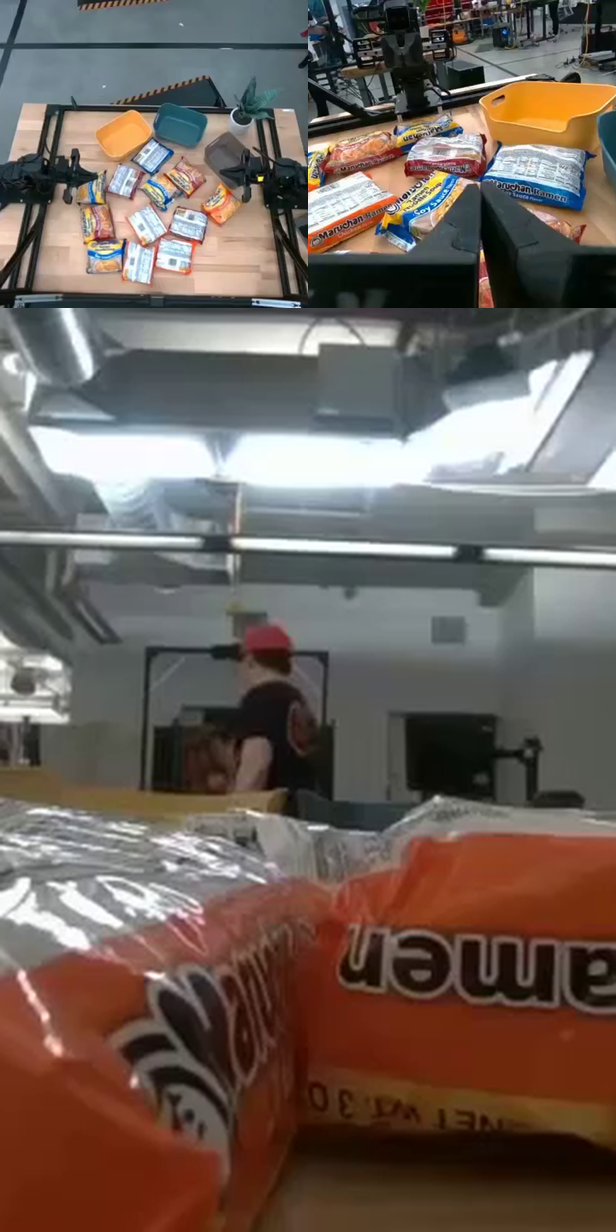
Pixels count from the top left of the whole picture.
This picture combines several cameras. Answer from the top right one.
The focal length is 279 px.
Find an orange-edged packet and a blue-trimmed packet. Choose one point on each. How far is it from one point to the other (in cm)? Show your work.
Orange-edged packet: pixel (338, 210), depth ≈ 34.6 cm
Blue-trimmed packet: pixel (539, 174), depth ≈ 34.7 cm
Offset in the image plane ≈ 25.5 cm
Depth offset = 34.7 − 34.6 = 0.1 cm
Total distance = √(offset in the image plane² + depth offset²) = √(25.5² + 0.1²) = 25.5 cm
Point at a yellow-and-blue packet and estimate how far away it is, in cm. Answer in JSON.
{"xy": [424, 201], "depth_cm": 34.0}
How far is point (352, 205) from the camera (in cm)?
35.0
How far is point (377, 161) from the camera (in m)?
0.511
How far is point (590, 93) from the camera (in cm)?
47.6
